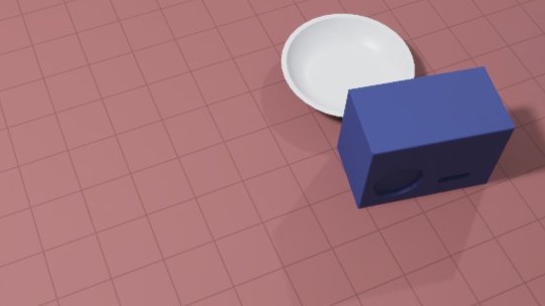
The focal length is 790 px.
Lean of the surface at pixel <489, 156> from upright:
0°
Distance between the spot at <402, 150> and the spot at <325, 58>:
11.9 cm
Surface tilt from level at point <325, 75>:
0°
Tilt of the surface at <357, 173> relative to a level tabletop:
90°
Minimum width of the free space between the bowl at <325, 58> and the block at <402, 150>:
0.7 cm
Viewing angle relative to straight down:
33°
